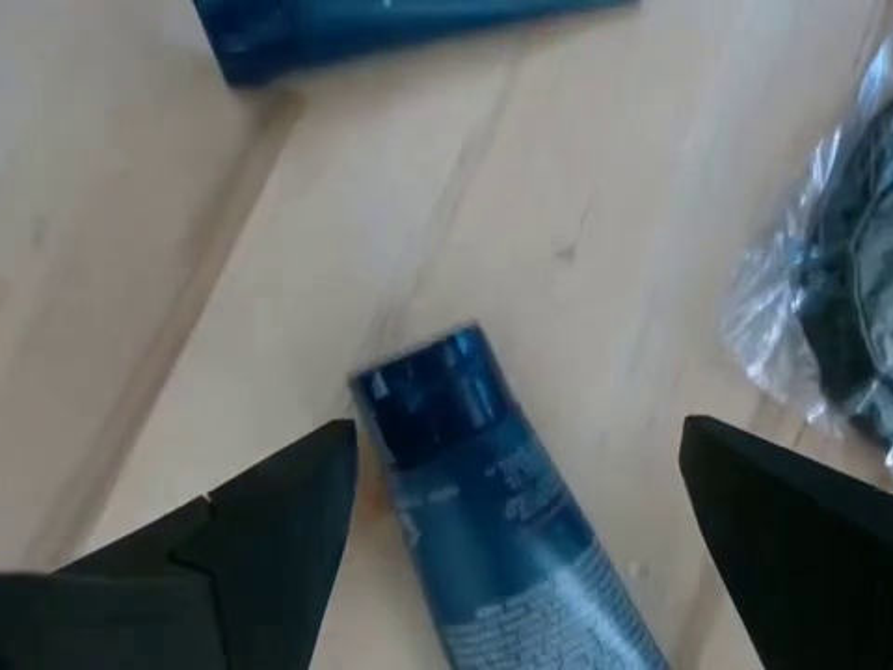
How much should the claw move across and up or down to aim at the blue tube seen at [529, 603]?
left: 0.001 m, down: 0.028 m

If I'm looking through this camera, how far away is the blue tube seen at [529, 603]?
0.109 m

